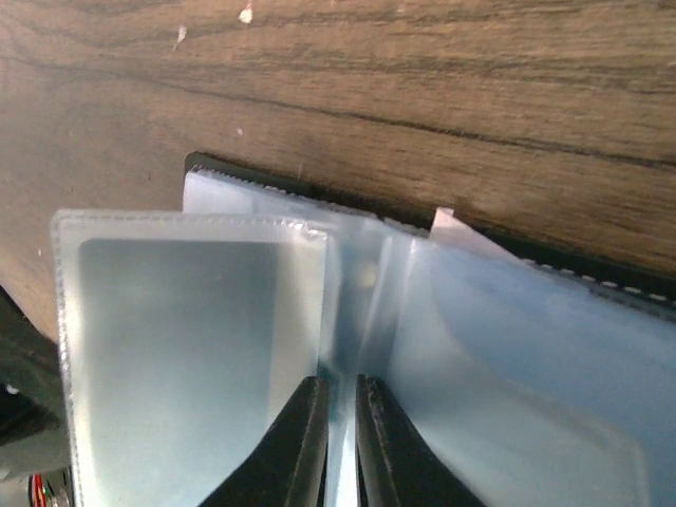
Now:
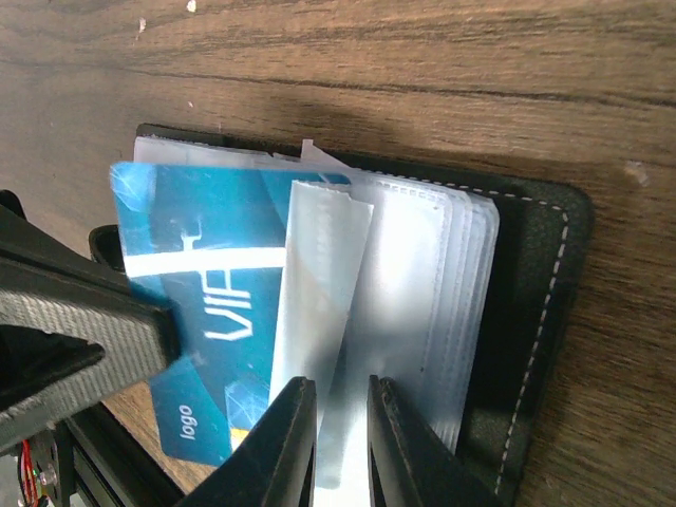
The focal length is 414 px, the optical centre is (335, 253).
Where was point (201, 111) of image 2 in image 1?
[253, 141]
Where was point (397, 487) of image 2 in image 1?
on the gripper
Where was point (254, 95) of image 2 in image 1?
[325, 130]
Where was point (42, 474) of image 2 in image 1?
[54, 496]
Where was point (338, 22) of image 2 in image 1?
[454, 51]
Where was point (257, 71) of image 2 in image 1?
[331, 101]
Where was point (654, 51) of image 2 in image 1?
out of view
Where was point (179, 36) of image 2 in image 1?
[227, 50]
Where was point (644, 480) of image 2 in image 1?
out of view
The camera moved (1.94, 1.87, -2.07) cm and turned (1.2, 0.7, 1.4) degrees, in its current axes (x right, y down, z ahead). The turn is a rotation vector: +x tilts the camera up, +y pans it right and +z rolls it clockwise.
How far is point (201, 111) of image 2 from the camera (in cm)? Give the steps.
In image 1: (253, 141)
Lens distortion: small
With the camera's turn undone = (253, 141) rotated by (-1.2, -0.7, -1.4) degrees = (246, 152)
Disparity in x = 246 - 201 = 45 px
Pixels from centre = 246 - 335 = -89 px
Depth = (focal length * move right - pixels from centre * move ahead) / disparity = (414 * 1.94 - (-89) * (-2.07)) / 45 = (803.16 - 184.23) / 45 = 618.93 / 45 = 13.8 cm
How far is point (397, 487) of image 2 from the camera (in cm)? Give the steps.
In image 1: it moves with the camera, so can't triangulate
Depth: about 6.2 cm
